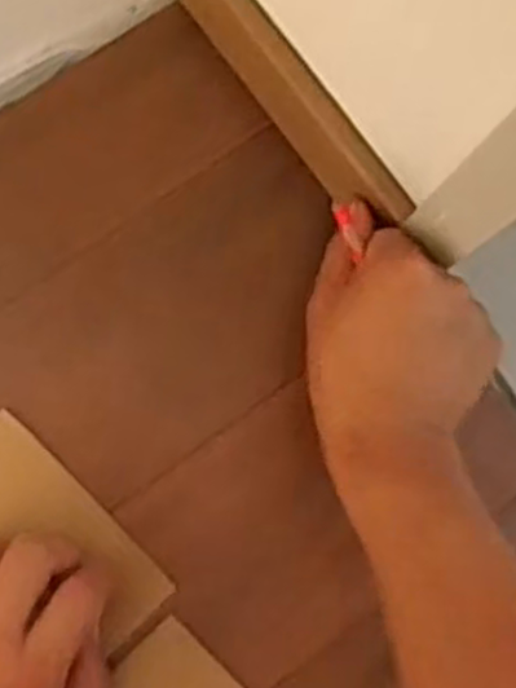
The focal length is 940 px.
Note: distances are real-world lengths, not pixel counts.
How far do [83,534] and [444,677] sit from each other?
7.90 inches

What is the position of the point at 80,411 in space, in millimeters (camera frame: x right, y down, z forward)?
(-93, 36, 492)

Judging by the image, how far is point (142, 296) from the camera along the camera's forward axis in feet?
1.657

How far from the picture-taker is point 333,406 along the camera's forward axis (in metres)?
0.444

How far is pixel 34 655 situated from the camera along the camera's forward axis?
1.387 feet

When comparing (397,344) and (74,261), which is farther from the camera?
(74,261)

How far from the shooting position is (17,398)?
0.489 m

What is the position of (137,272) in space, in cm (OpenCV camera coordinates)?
(-6.5, -3.9, 50.5)

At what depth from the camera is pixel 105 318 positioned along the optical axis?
500mm

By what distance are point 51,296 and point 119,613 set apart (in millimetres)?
168

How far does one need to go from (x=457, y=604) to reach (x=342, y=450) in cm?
8.9

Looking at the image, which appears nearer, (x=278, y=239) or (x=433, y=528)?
(x=433, y=528)

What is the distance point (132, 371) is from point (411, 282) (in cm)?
15.6

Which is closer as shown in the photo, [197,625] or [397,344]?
[397,344]

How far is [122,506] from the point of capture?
489mm

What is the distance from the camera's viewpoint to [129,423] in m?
0.495

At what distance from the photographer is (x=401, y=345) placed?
1.437ft

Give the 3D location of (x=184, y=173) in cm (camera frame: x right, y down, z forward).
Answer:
(-4.1, -9.4, 51.8)

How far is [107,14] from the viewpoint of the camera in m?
0.524

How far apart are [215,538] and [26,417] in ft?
0.387

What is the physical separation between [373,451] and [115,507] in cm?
14.3
